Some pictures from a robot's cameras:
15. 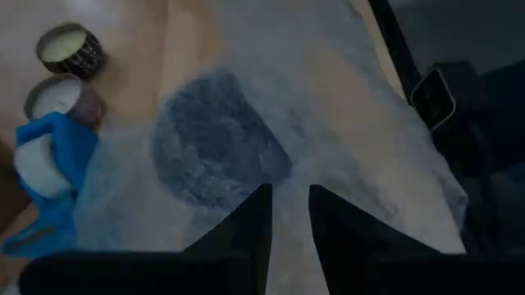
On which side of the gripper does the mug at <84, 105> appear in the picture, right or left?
left
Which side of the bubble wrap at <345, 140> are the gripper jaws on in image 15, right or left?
left
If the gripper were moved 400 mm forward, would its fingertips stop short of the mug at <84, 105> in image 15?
nope
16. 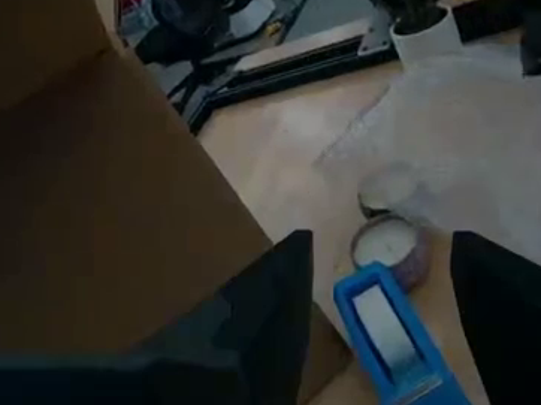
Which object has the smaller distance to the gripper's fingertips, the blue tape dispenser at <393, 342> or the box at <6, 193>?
the box
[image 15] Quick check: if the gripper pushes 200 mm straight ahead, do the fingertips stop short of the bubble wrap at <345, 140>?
nope
